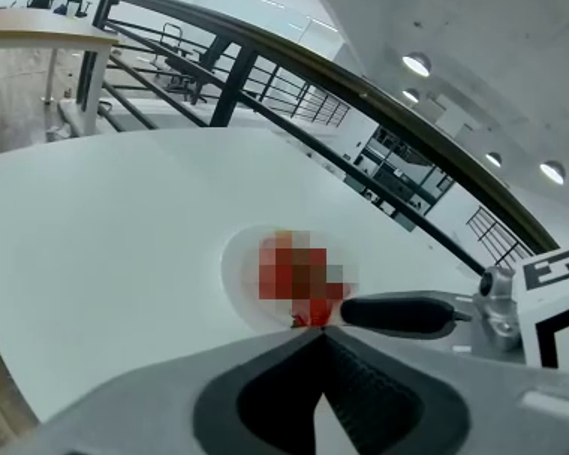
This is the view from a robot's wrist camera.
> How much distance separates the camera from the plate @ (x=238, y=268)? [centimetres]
21.5 cm
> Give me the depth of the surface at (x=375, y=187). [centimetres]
64.8 cm
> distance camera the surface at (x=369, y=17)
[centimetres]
331.3 cm
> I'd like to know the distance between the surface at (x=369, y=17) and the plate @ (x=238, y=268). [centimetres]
556.7 cm
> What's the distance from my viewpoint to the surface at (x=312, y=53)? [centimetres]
57.3 cm
